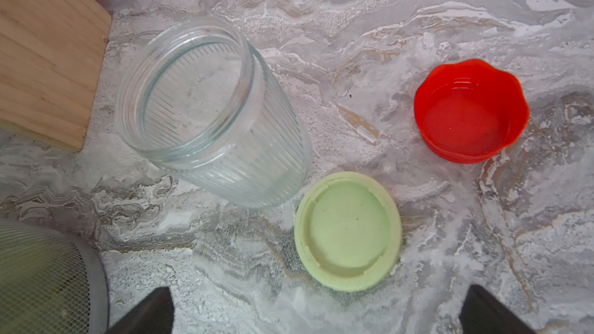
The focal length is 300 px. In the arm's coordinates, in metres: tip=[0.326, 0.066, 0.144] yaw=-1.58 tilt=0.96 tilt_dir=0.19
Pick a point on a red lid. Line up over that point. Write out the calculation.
Red lid: pixel (469, 105)
Where the gripper would land: (365, 299)
Error right in the picture ≈ 0.093 m
Error up in the picture ≈ 0.128 m
Picture right, in the arm's axes = (cos(yaw), sin(yaw)) = (cos(-1.58), sin(-1.58)) = (-0.009, -1.000)
Picture up, in the arm's axes = (-sin(yaw), cos(yaw)) = (1.000, -0.009)
Move = error right × picture right + error up × picture up = 0.093 × (-0.009, -1.000) + 0.128 × (1.000, -0.009) = (0.127, -0.094) m
Goal = tip + move = (0.326, 0.066) + (0.127, -0.094) = (0.453, -0.028) m
Distance to move = √(0.127² + (-0.094)²) = 0.158 m
Lined up already (within 0.02 m)? 0.158 ≥ 0.02, so no
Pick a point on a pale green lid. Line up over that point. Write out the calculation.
Pale green lid: pixel (346, 217)
Where the gripper would land: (365, 299)
Error right in the picture ≈ -0.009 m
Error up in the picture ≈ 0.052 m
Picture right, in the arm's axes = (cos(yaw), sin(yaw)) = (cos(-1.58), sin(-1.58)) = (-0.009, -1.000)
Picture up, in the arm's axes = (-sin(yaw), cos(yaw)) = (1.000, -0.009)
Move = error right × picture right + error up × picture up = -0.009 × (-0.009, -1.000) + 0.052 × (1.000, -0.009) = (0.052, 0.009) m
Goal = tip + move = (0.326, 0.066) + (0.052, 0.009) = (0.378, 0.075) m
Distance to move = √(0.052² + 0.009²) = 0.053 m
Lined up already (within 0.02 m)? 0.053 ≥ 0.02, so no
